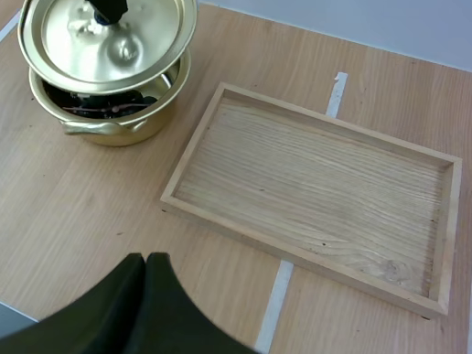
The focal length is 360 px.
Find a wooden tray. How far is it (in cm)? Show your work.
Pixel: (350, 201)
Opposite edges: (192, 136), (454, 242)
Apparent span = sqrt((454 - 192)^2 + (242 - 136)^2) = 283 px
Actual span ≈ 26.2 cm
Depth = focal length * actual span / apparent span = 360 * 26.2 / 283 = 33.3 cm
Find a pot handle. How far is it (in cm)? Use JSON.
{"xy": [106, 128], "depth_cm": 30.3}
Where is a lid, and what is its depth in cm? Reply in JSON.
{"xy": [80, 55], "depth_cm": 31.3}
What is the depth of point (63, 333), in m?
0.062
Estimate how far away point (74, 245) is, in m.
0.347
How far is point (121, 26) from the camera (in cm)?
31.1
